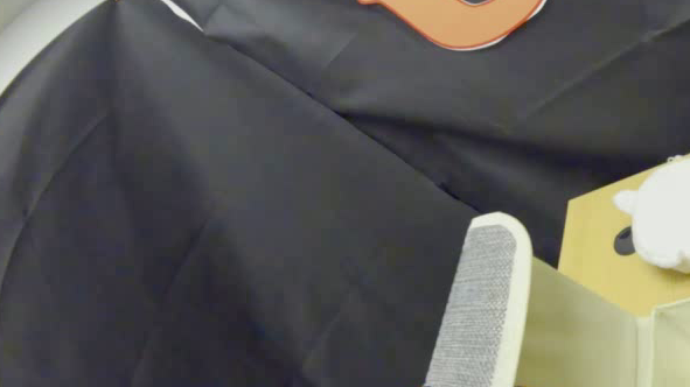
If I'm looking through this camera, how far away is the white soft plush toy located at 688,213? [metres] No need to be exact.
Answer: 0.29 m
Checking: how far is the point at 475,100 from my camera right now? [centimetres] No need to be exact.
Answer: 71 cm
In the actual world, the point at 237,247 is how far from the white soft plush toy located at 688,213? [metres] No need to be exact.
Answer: 0.81 m
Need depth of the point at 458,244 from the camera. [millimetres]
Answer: 894 mm
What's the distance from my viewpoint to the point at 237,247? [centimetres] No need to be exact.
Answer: 80 cm
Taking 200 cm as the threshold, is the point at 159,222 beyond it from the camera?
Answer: No
